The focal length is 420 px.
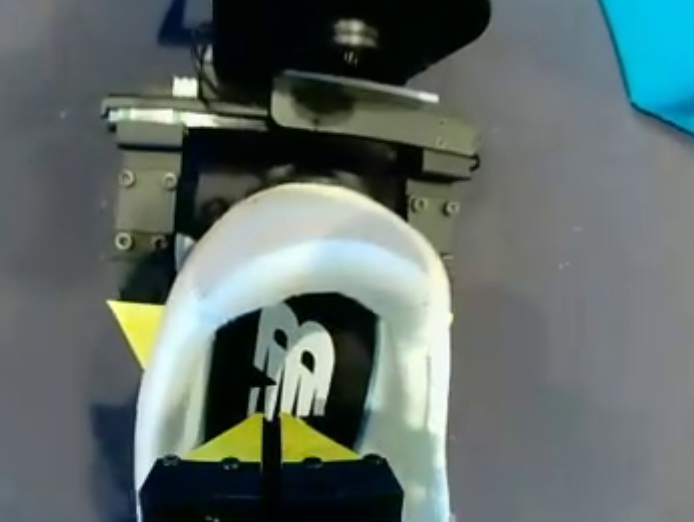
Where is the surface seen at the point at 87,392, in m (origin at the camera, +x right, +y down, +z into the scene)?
(-0.116, 0.061, 0.159)

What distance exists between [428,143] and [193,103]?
0.080 m

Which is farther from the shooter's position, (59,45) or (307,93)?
(59,45)

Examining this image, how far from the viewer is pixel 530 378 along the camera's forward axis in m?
0.214

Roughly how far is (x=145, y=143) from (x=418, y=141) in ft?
0.295

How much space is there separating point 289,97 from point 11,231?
14.7 centimetres

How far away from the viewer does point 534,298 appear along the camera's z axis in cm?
21.6

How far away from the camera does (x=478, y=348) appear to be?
0.206 metres

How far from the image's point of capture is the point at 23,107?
155 millimetres

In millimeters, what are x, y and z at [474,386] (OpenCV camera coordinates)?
(67, 63, 205)

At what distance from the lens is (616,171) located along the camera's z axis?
0.786 feet

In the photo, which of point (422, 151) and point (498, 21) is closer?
point (422, 151)

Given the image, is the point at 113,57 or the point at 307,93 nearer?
the point at 307,93

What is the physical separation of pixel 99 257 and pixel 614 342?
0.299 metres

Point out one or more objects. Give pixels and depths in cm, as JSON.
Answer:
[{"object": "dark insole", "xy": [295, 358], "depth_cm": 14.3}]

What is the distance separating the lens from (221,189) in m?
0.179

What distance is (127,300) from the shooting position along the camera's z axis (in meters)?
0.119

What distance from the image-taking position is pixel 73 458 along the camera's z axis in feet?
0.509
